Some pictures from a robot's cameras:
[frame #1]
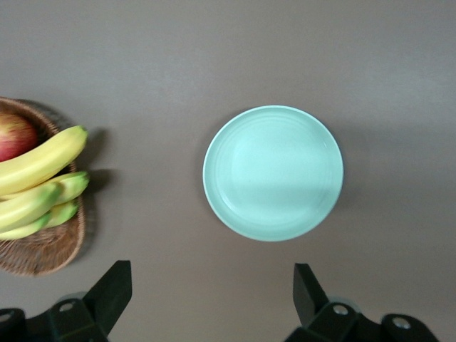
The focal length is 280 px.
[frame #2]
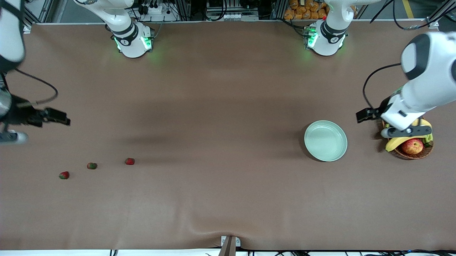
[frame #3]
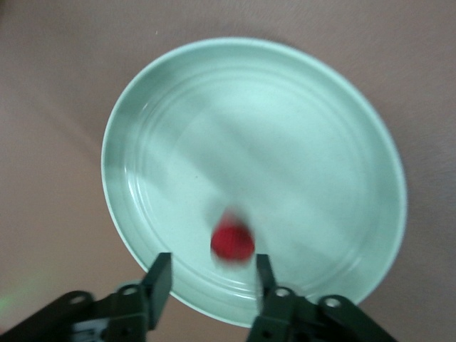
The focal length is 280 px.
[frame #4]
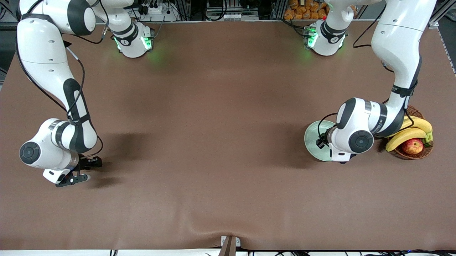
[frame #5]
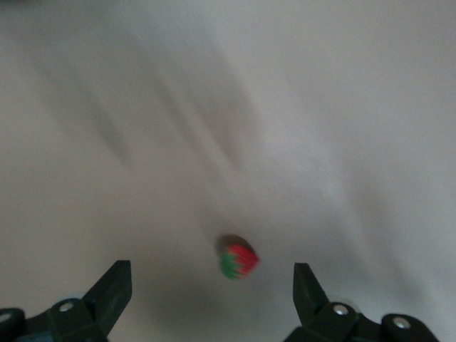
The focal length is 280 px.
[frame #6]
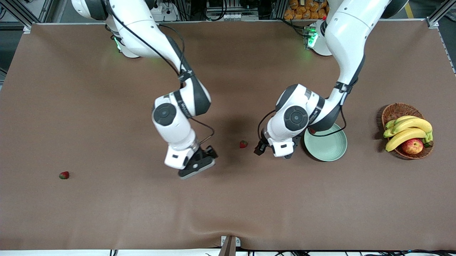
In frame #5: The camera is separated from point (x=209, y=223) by 26.0 cm.
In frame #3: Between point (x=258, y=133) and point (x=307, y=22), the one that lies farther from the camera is point (x=258, y=133).
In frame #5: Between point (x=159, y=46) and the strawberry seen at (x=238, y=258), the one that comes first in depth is point (x=159, y=46).
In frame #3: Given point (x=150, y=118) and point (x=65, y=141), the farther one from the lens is point (x=65, y=141).
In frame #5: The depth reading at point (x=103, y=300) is 11.8 cm.
